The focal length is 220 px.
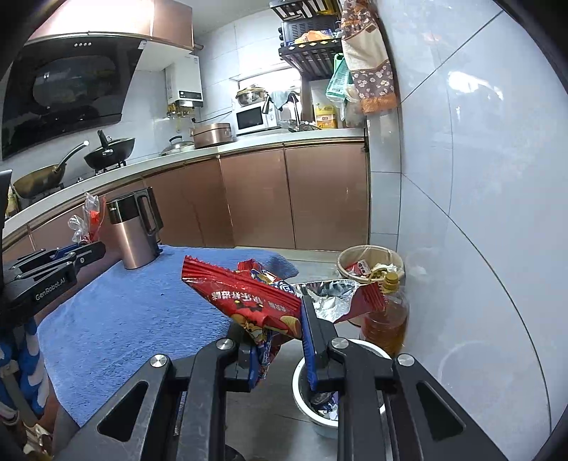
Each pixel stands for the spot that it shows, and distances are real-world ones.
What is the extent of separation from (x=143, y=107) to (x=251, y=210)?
119.7 centimetres

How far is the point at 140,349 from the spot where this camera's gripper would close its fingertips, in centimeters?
33.8

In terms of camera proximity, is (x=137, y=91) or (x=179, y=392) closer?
(x=179, y=392)

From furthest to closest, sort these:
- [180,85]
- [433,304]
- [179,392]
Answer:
1. [180,85]
2. [433,304]
3. [179,392]

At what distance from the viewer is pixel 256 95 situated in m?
1.492

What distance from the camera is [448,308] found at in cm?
29.7

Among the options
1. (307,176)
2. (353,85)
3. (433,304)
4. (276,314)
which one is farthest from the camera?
(307,176)

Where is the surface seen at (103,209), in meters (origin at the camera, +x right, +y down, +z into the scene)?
(-0.203, -0.043, 0.187)

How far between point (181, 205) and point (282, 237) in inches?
25.62

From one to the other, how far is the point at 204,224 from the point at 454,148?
1.218 meters

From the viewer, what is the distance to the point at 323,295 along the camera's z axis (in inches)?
5.11

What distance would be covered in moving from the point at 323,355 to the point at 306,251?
130.9cm

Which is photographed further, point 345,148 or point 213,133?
point 213,133

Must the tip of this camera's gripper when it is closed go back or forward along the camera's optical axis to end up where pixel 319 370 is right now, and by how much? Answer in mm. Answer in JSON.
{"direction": "back", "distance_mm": 64}

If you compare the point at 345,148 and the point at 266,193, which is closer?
the point at 345,148

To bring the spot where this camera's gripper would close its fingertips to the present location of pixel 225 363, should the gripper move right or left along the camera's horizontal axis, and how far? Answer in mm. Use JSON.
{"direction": "left", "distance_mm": 21}

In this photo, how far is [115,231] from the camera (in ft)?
1.844

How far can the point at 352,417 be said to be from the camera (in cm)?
4.1

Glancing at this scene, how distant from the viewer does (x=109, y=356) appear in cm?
27.6

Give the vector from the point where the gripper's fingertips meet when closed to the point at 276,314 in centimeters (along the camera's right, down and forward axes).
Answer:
(-0.3, -0.6, -3.3)

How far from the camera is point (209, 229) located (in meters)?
1.272

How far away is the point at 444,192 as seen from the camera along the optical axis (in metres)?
0.334

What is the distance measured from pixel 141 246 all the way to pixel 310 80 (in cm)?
159.0

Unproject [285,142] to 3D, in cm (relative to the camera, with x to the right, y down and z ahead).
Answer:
(2.9, -57.3, 109.8)

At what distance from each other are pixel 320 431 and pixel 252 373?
0.673m

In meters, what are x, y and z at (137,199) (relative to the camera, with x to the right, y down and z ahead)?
(-0.446, -0.149, 0.568)

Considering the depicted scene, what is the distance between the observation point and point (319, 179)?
1131 mm
